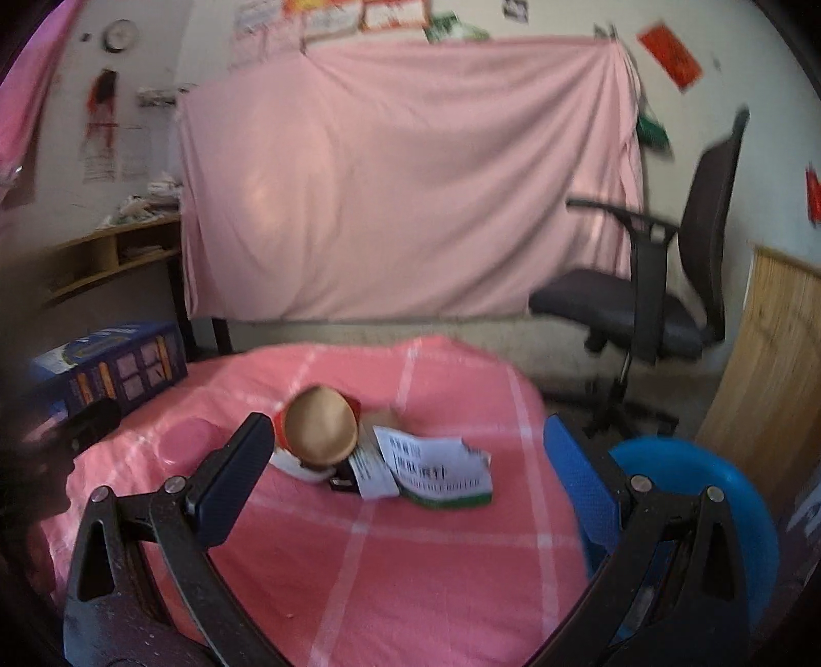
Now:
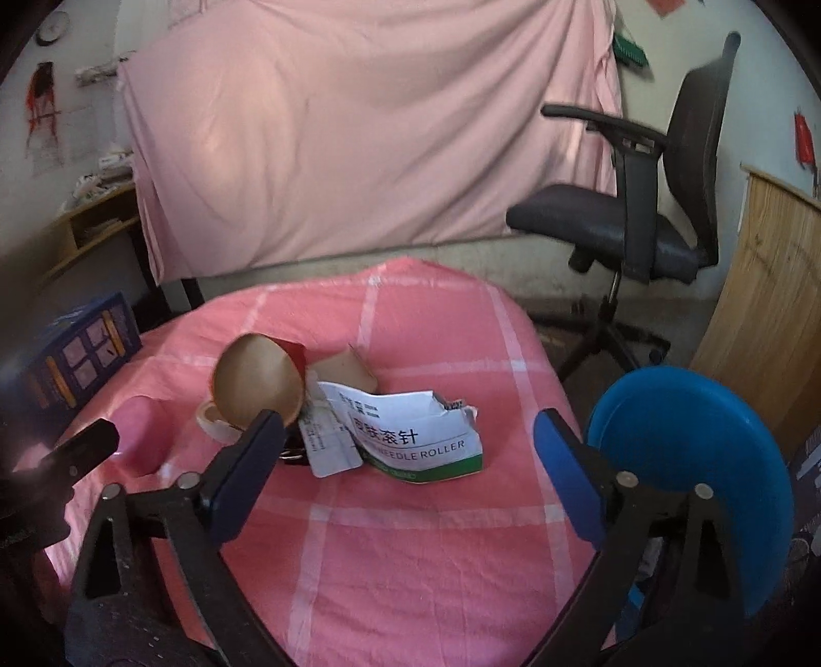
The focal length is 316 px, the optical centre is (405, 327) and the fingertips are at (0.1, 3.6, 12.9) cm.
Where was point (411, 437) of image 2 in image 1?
[441, 472]
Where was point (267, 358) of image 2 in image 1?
[330, 407]
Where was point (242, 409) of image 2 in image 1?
[306, 443]
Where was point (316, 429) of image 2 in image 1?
[364, 463]
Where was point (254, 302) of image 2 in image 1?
[304, 358]
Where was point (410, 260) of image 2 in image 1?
[442, 339]
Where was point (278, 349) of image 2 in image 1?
[343, 401]
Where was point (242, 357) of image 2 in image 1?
[311, 404]
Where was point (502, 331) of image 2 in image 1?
[515, 404]
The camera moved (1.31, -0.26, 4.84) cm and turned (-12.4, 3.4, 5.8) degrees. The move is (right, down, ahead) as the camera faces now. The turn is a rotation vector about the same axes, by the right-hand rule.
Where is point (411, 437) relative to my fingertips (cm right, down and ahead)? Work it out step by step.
Same point in image 1: (441, 472)
Lens distortion: too large to triangulate
Estimated depth ≈ 11.7 cm
Right of the camera = (x - centre x) × depth / focal length = (411 - 405) × 11.7 / 316 = 0.2 cm
Down from the camera = (y - centre y) × depth / focal length = (437 - 327) × 11.7 / 316 = 4.1 cm
Offset = (right, down, depth) - fingertips = (0.2, 4.1, 11.7) - (0.1, 3.6, 12.9) = (0.1, 0.5, -1.2) cm
Between the fingers? yes
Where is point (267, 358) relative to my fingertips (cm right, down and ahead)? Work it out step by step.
Same point in image 1: (330, 407)
Lens distortion: too large to triangulate
Estimated depth ≈ 14.8 cm
Right of the camera ≈ -7.0 cm
Down from the camera ≈ 1.6 cm
Offset = (right, down, depth) - fingertips = (-7.0, 1.6, 14.8) - (0.1, 3.6, 12.9) = (-7.1, -2.0, 1.9) cm
Between the fingers? no
